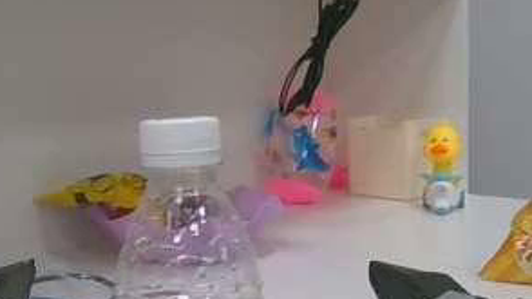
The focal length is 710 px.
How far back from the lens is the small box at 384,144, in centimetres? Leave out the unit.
106.6
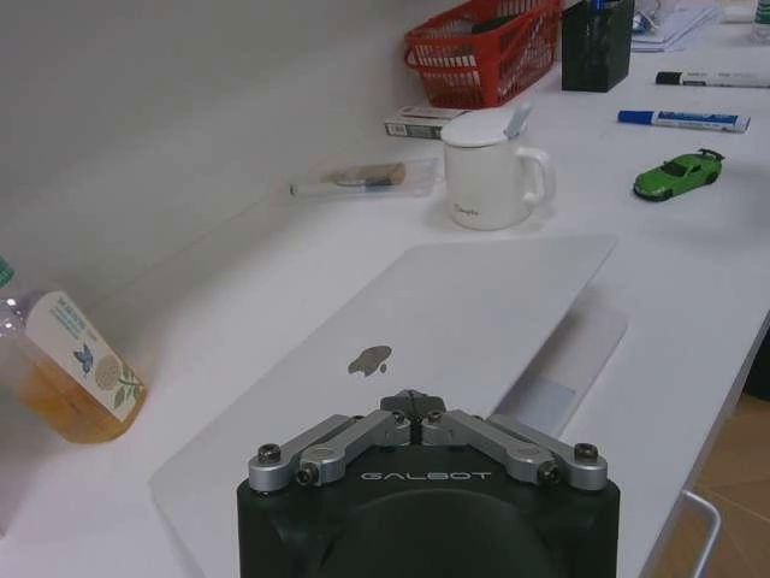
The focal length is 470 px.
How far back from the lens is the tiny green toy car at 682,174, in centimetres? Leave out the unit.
45.6
